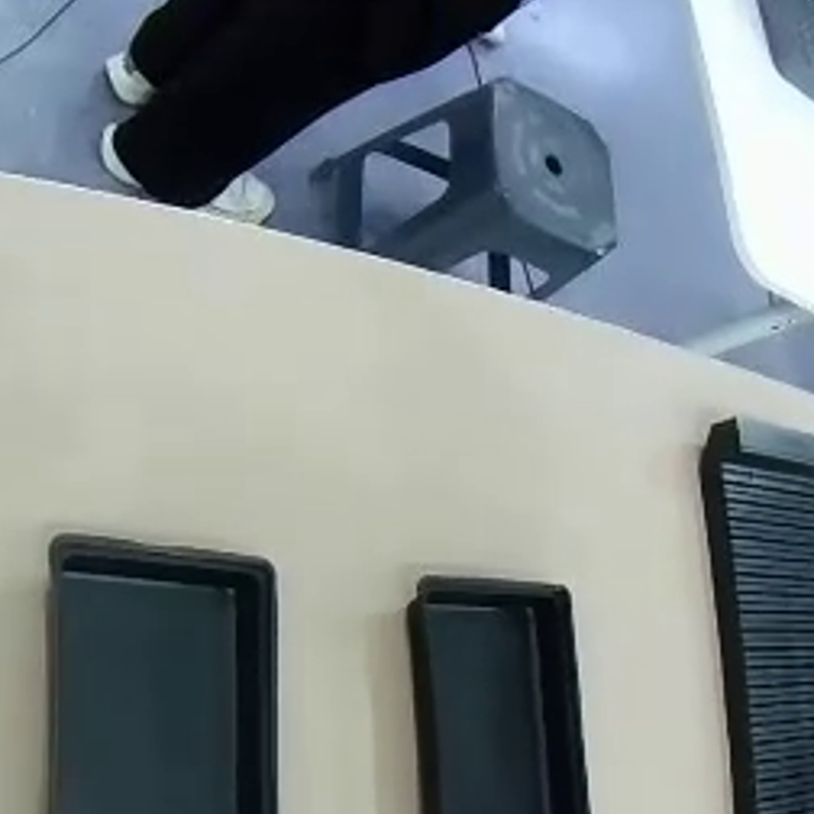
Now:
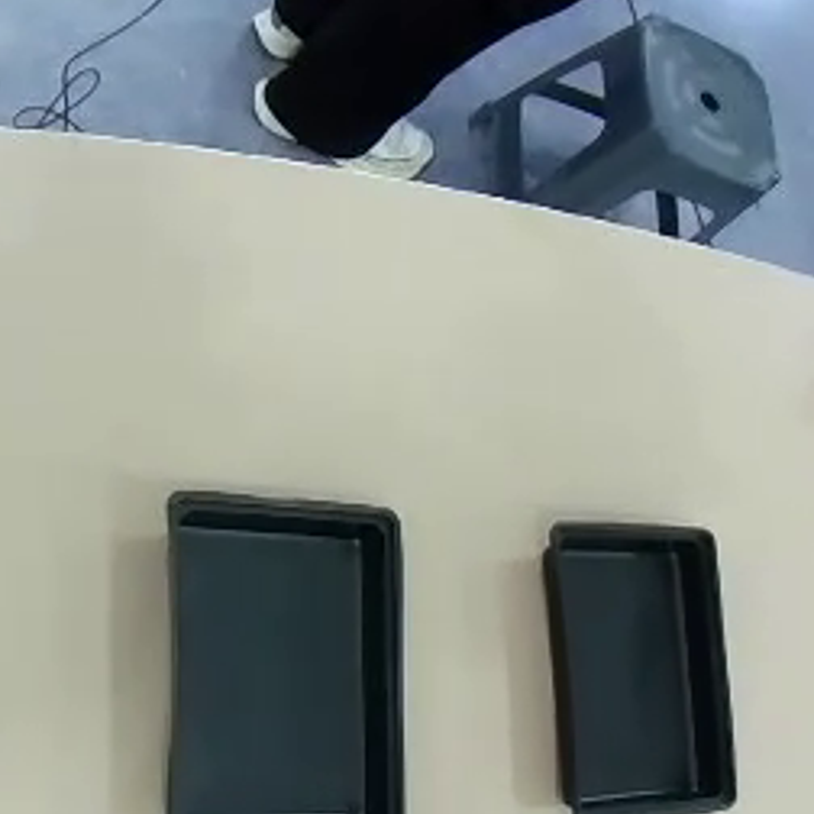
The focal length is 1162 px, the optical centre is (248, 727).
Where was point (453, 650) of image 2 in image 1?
[322, 701]
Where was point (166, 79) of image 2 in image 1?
[17, 119]
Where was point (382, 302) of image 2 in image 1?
[261, 352]
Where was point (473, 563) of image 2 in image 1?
[342, 615]
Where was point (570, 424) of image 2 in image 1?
[436, 480]
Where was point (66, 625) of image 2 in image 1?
out of view
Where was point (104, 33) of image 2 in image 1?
out of view
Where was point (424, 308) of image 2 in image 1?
[301, 361]
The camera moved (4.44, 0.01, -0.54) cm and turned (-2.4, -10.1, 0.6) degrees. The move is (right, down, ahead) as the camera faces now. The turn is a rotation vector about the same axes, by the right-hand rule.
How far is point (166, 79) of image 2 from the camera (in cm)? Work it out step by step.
Same point in image 1: (17, 119)
Lens distortion: too large to triangulate
Depth by eye ~ 156.3 cm
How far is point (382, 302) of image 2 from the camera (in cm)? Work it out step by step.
Same point in image 1: (261, 352)
Lens distortion: too large to triangulate
Depth by eye ~ 68.6 cm
